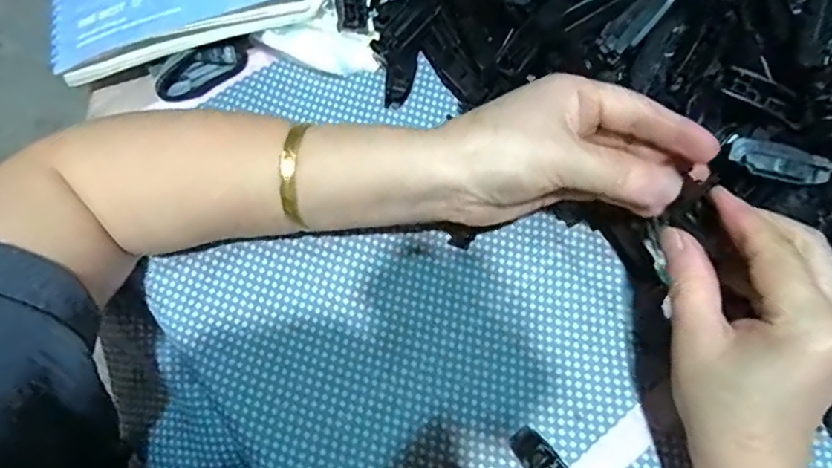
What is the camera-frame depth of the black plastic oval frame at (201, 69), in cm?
36.4
